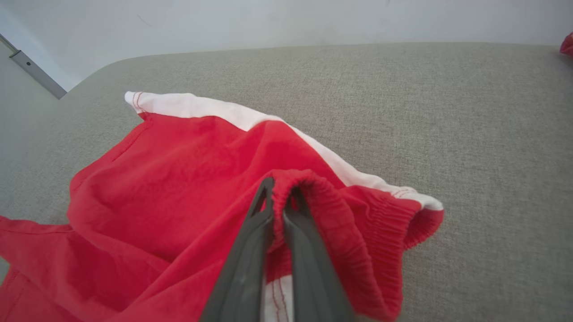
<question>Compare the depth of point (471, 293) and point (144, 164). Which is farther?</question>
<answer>point (144, 164)</answer>
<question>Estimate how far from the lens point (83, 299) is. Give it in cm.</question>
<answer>11.8</answer>
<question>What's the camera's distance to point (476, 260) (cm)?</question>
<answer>11.0</answer>
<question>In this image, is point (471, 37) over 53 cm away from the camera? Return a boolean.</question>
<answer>false</answer>
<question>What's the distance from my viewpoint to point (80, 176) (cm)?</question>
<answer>19.6</answer>
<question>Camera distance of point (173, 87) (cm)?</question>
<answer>27.9</answer>
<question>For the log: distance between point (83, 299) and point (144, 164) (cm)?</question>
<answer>9.5</answer>
